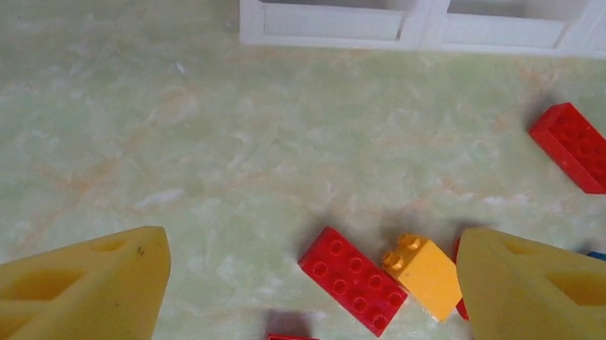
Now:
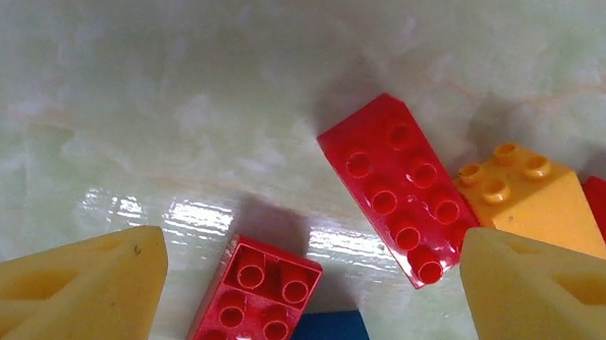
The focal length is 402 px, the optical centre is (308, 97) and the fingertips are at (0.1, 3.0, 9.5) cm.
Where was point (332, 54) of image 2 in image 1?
[293, 213]
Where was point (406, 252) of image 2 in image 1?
[362, 314]
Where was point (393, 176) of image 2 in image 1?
[341, 270]
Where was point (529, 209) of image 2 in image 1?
[414, 267]
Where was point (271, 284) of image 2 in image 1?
out of view
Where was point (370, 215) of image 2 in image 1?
[335, 297]
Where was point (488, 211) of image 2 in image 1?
[396, 274]
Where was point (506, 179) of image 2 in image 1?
[402, 254]
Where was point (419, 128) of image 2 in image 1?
[346, 240]
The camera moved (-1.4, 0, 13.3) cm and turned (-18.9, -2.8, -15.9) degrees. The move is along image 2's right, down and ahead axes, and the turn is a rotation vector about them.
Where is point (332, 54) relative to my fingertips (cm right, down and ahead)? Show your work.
Match in image 1: (293, 213)
Lens distortion: small
Corrected for the turn = (293, 213) rotated by (18.9, 2.8, 15.9) degrees = (301, 73)
Parallax in x = 301 - 332 = -31 px
Pixels from centre = 301 - 308 = -7 px
Depth = (focal length * move right - pixels from centre * move ahead) / parallax = (402 * (-1.4) - (-7) * 13.3) / (-31) = (-562.8 - (-93.1)) / (-31) = -469.7 / (-31) = 15.2 cm
Right of the camera = (x - centre x) * depth / focal length = (332 - 308) * 15.2 / 402 = 0.9 cm
Down from the camera = (y - centre y) * depth / focal length = (54 - 97) * 15.2 / 402 = -1.6 cm
From the fingertips = (right, down, depth) - fingertips = (0.9, -1.6, 15.2) - (0.1, 3.0, 9.5) = (0.8, -4.6, 5.7) cm
If I closed now, would that point be between the fingertips? no
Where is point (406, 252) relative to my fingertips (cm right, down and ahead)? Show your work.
Match in image 1: (362, 314)
Lens distortion: small
Corrected for the turn = (362, 314) rotated by (18.9, 2.8, 15.9) degrees = (337, 174)
Parallax in y = 174 - 252 = -78 px
Pixels from centre = 174 - 97 = 77 px
Depth = (focal length * move down - pixels from centre * move ahead) / parallax = (402 * 0 - 77 * 13.3) / (-78) = (0 - 1024.1) / (-78) = -1024.1 / (-78) = 13.1 cm
Right of the camera = (x - centre x) * depth / focal length = (406 - 308) * 13.1 / 402 = 3.2 cm
Down from the camera = (y - centre y) * depth / focal length = (252 - 97) * 13.1 / 402 = 5.1 cm
From the fingertips = (right, down, depth) - fingertips = (3.2, 5.1, 13.1) - (0.1, 3.0, 9.5) = (3.1, 2.1, 3.6) cm
If I closed now, would that point be between the fingertips? no
